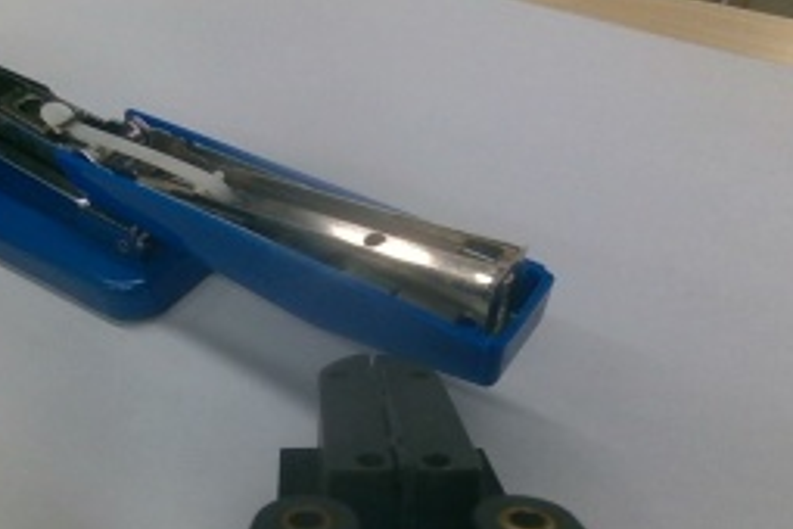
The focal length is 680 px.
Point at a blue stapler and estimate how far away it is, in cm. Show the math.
Location: (113, 206)
Edge pixels: (132, 319), (203, 139)
Span in the image = √((203 - 132)² + (319 - 139)²) = 193 px
Physical span ≈ 4.6 cm
Depth = focal length · physical span / span in the image = 680 · 4.6 / 193 = 16.2 cm
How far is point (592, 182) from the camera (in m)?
0.200
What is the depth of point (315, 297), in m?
0.133
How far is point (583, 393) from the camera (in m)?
0.150
